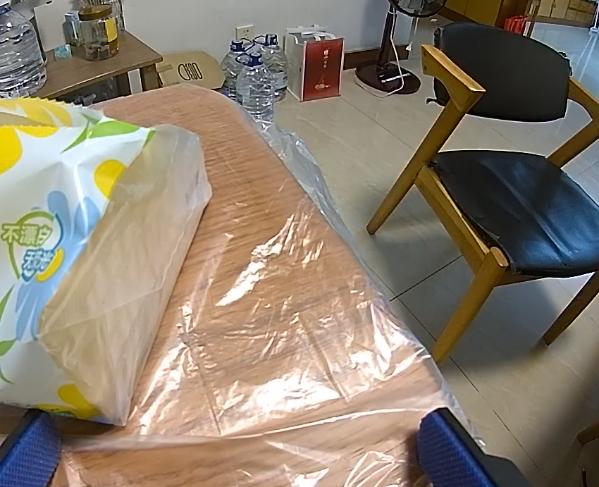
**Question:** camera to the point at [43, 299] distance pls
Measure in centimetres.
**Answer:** 7.7 cm

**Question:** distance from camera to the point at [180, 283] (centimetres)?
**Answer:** 13.7 cm

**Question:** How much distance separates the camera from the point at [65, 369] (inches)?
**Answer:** 3.2 in

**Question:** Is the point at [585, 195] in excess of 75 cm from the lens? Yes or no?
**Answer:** Yes

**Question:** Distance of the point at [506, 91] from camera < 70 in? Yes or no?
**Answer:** Yes

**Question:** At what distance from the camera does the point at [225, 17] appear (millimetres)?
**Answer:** 1584 mm

